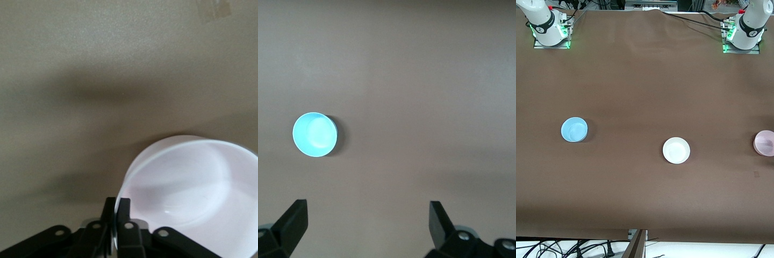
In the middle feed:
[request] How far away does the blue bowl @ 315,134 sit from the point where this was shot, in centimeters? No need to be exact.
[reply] About 58 centimeters.
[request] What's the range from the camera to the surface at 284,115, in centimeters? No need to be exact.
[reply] 58 centimeters.
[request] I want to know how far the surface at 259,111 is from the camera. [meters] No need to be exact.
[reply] The camera is 0.59 meters from the surface at 259,111.
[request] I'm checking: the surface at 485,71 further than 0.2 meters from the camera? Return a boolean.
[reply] true
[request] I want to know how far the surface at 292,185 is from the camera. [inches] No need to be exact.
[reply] The surface at 292,185 sits about 24 inches away.
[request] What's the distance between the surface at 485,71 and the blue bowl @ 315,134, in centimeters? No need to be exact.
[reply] 48 centimeters or so.
